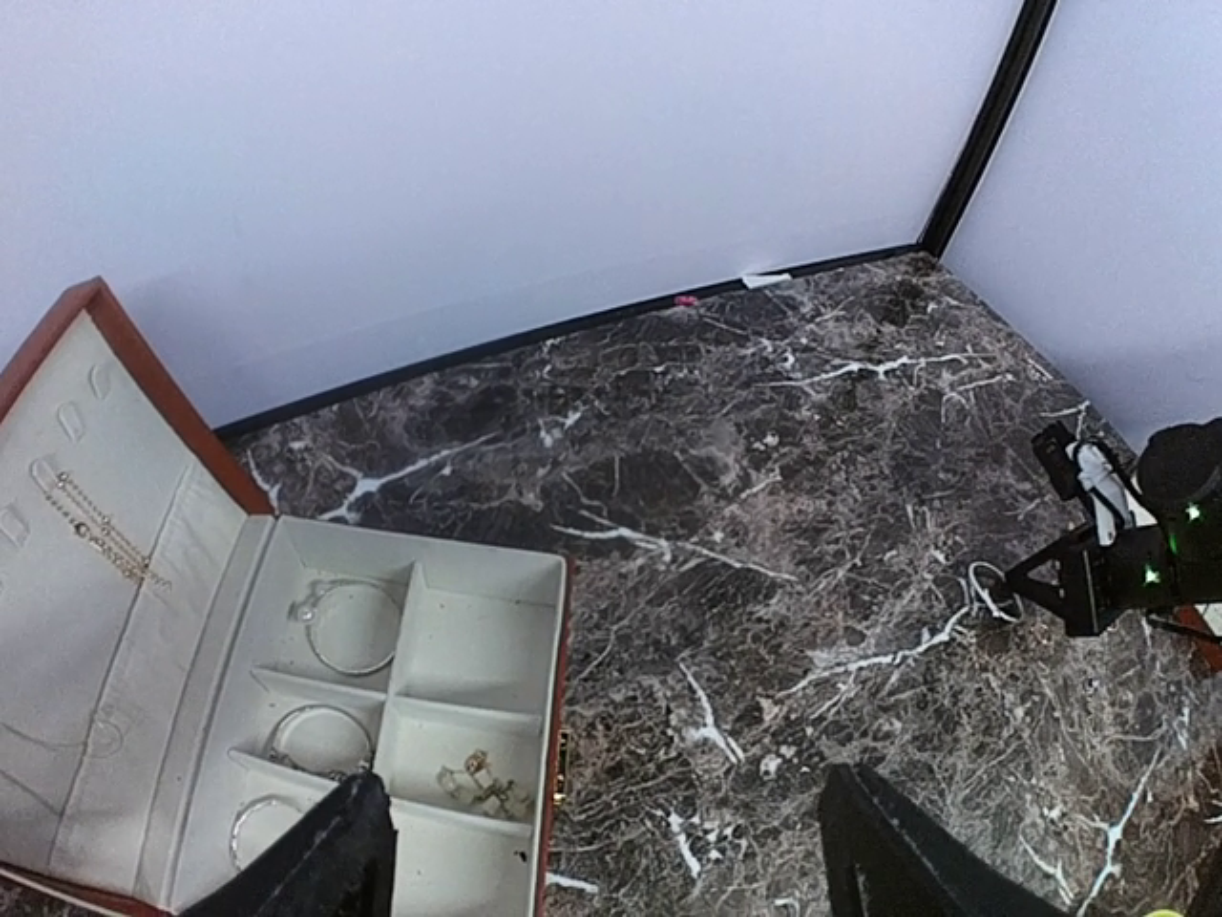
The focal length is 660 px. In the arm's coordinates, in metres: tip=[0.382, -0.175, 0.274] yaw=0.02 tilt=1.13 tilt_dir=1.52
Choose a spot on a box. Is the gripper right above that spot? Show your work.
Box: pixel (214, 654)
Spot straight below the gripper: (541, 885)
Offset right in the picture ≈ -0.171 m
Offset up in the picture ≈ 0.092 m
Picture right, in the arm's axes = (cos(yaw), sin(yaw)) = (cos(0.02), sin(0.02)) = (1.000, 0.020)
Picture up, in the arm's axes = (-sin(yaw), cos(yaw)) = (-0.020, 1.000)
Move = offset right · picture right + offset up · picture up = -0.171 · (1.000, 0.020) + 0.092 · (-0.020, 1.000) = (-0.173, 0.089) m
New position = tip + move = (0.382, -0.175) + (-0.173, 0.089) = (0.209, -0.086) m
Distance to move = √((-0.173)² + 0.089²) = 0.195 m
Lined up (within 0.02 m)? 0.195 ≥ 0.02, so no
